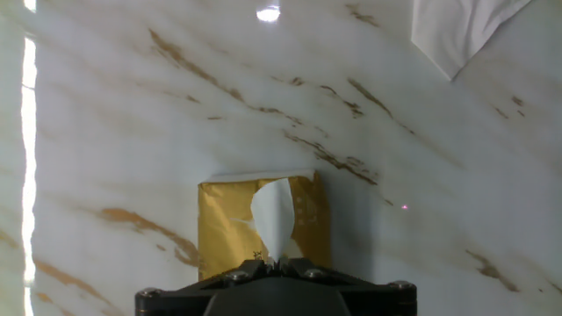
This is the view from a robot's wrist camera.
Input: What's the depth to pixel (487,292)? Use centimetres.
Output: roughly 33 centimeters
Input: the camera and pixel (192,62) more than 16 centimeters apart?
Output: yep
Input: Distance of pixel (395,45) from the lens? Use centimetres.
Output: roughly 32 centimeters
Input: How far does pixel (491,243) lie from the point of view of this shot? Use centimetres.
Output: roughly 33 centimeters
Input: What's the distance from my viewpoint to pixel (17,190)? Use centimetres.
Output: roughly 33 centimeters
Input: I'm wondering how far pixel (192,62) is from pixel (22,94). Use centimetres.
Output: roughly 14 centimeters
